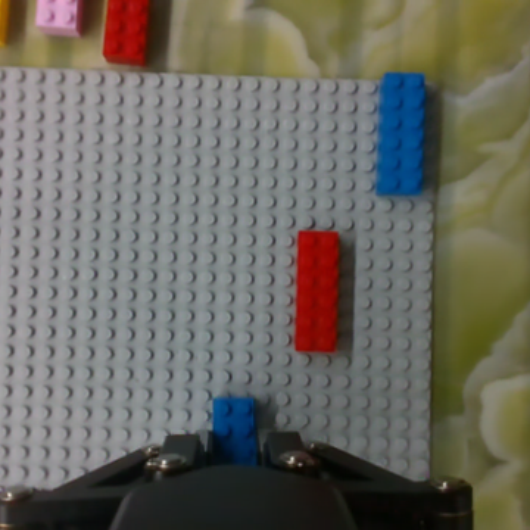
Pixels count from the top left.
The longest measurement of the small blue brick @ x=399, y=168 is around 4.7 cm.
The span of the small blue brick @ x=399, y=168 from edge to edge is 1.7 cm.
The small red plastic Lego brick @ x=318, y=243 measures 1.6 cm across.
